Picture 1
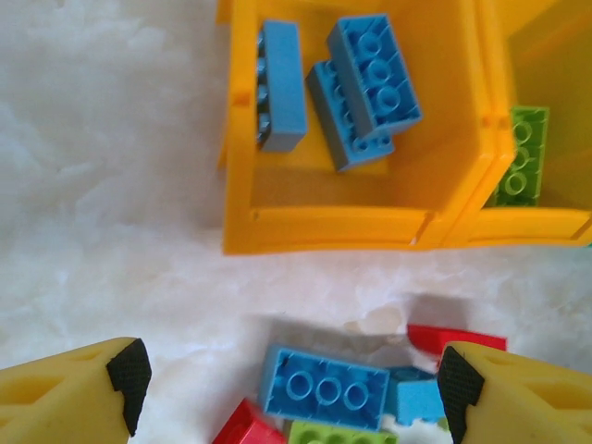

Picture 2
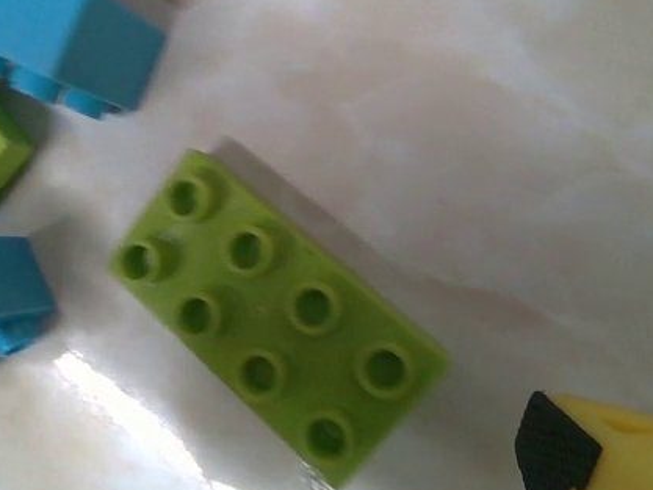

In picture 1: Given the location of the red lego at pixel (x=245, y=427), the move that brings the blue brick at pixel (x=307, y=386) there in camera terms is 3.0 cm to the left, 1.2 cm down and 1.6 cm back.
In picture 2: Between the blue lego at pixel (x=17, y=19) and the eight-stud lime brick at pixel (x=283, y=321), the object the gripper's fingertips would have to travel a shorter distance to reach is the eight-stud lime brick.
